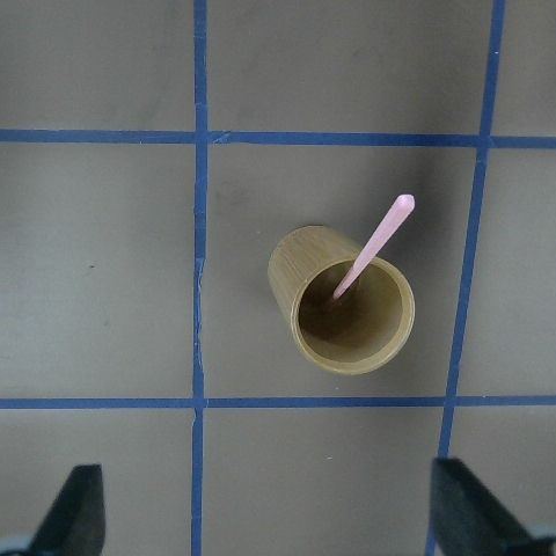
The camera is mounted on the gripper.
pointing line of jaws within 4 centimeters of the cup located at (353, 338)
No
What is the remaining forward travel for the fingers to reach the cup located at (353, 338), in centimeters?
23.3 centimeters
